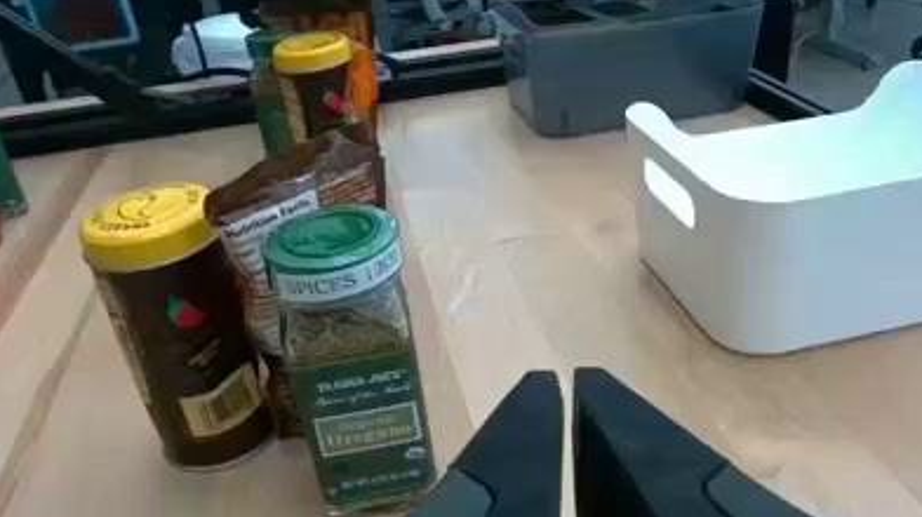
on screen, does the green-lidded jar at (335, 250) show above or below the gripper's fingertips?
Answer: The green-lidded jar at (335, 250) appears above the gripper's fingertips in the camera image.
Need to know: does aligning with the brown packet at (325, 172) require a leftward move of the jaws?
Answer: Yes.
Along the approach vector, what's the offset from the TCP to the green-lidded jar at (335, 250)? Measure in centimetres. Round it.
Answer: Looks like 13cm.
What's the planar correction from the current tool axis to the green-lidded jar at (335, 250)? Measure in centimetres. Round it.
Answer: Move the gripper 6cm left and 2cm down.
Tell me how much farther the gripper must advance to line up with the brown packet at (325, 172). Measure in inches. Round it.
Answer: 7in forward.
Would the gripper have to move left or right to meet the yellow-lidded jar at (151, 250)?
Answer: Left.
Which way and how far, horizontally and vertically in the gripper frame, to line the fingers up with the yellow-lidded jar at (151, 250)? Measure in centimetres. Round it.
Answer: Go 13cm left and 3cm down.
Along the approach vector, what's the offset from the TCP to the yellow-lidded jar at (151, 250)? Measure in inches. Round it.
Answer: The yellow-lidded jar at (151, 250): 6in.
